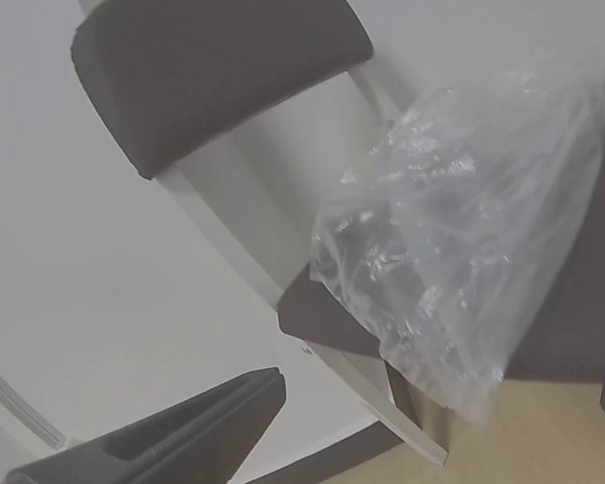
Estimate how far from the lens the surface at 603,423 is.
363 millimetres
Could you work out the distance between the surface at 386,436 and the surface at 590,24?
1001 millimetres
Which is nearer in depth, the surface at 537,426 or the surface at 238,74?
The surface at 238,74
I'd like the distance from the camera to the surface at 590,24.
514 millimetres
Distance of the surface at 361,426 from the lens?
595 millimetres
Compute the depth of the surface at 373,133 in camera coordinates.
663 millimetres
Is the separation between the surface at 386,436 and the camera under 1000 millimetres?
Yes
